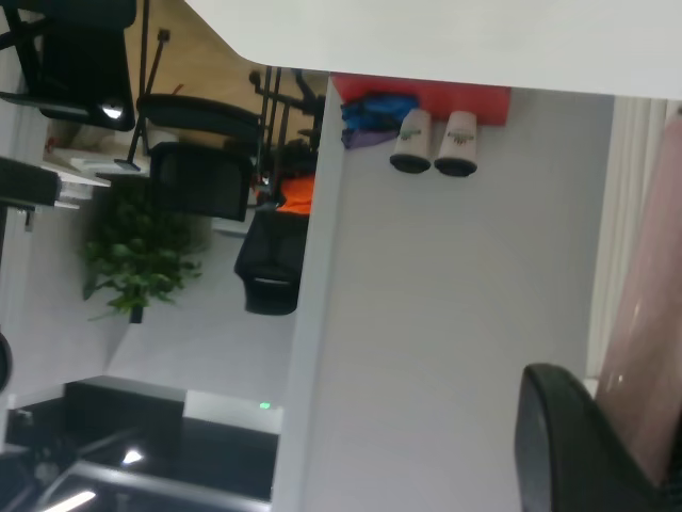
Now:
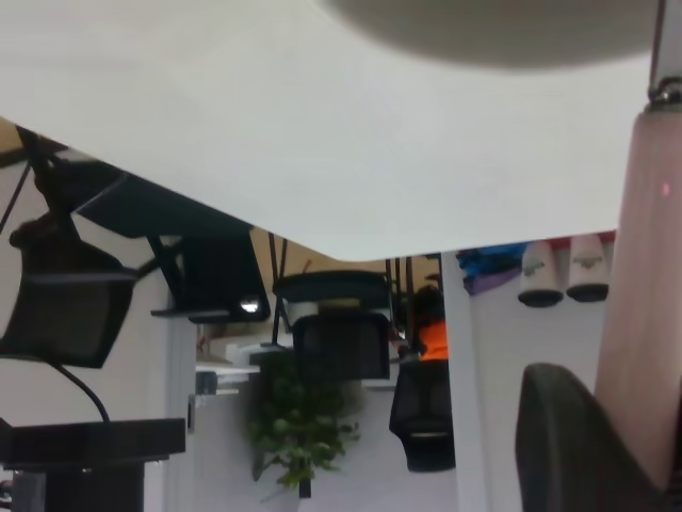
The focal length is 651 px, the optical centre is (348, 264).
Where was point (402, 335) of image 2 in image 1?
[265, 181]
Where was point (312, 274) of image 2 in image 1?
[184, 98]
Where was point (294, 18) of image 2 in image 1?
out of view
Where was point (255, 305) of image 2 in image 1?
[118, 112]
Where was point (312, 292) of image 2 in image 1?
[180, 118]
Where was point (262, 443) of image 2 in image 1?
[97, 264]
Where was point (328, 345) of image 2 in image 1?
[187, 176]
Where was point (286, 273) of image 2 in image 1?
[153, 91]
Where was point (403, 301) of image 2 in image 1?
[272, 149]
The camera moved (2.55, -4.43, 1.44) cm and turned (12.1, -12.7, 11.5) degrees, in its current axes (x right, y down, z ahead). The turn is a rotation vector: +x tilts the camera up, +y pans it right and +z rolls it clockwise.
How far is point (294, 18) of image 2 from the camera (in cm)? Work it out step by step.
In image 1: out of view, so can't triangulate
Depth by eye ≈ 24.5 cm
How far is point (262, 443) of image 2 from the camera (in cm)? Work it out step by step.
In image 1: (97, 264)
Lens distortion: small
Corrected for the turn = (97, 264) rotated by (-12.1, 12.7, -11.5) degrees = (265, 434)
Disparity in y = 434 - 443 = -9 px, too small to triangulate
Depth by eye ≈ 377.8 cm
